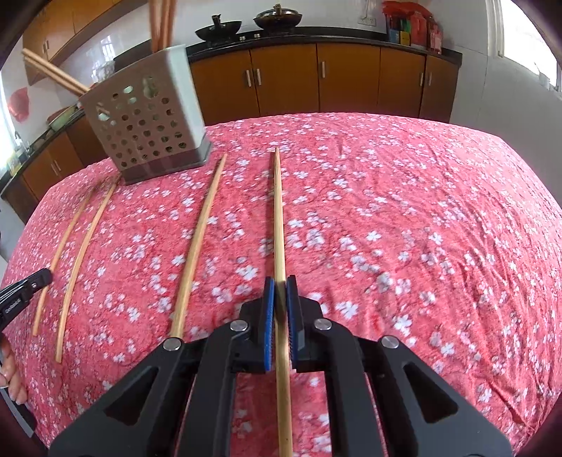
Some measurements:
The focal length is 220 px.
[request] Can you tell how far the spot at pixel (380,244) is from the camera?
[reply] Around 14.1 centimetres.
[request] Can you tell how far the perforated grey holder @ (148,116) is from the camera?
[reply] Around 17.3 centimetres.
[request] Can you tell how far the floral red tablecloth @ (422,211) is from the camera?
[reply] Around 15.8 centimetres.
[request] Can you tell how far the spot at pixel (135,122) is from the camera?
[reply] Around 17.4 centimetres.
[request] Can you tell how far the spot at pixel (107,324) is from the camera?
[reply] Around 11.5 centimetres.
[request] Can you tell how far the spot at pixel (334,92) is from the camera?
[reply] Around 111.9 centimetres.
